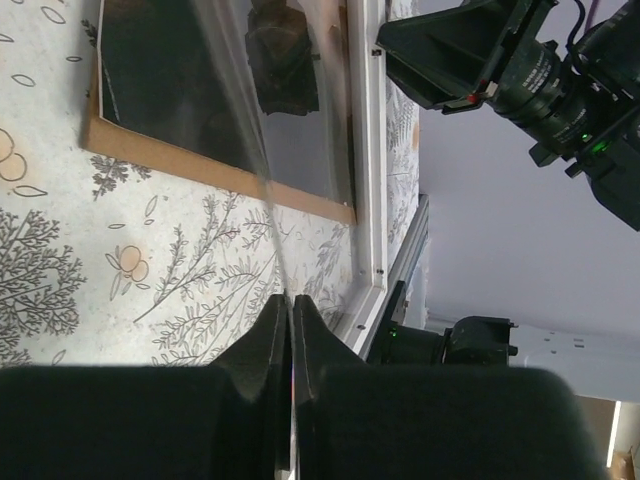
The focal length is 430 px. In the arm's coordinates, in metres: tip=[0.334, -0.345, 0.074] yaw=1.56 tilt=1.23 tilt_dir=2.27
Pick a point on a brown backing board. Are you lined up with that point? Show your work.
Brown backing board: pixel (115, 142)
Spot straight below the gripper: (158, 277)
Offset right in the image ≈ -0.020 m
Offset up in the image ≈ 0.053 m
Image right, in the arm's axes = (cos(yaw), sin(yaw)) = (cos(1.56), sin(1.56)) = (0.011, 1.000)
Image up, in the arm's axes = (-sin(yaw), cos(yaw)) = (-1.000, 0.011)
Move = offset right * image right + offset up * image up = -0.020 * (0.011, 1.000) + 0.053 * (-1.000, 0.011) = (-0.053, -0.019) m
New position = tip + move = (0.334, -0.345) + (-0.053, -0.019) = (0.281, -0.364) m
Length of the move = sqrt((-0.053)^2 + (-0.019)^2) = 0.056 m
Lined up (within 0.02 m)? 0.056 >= 0.02, so no
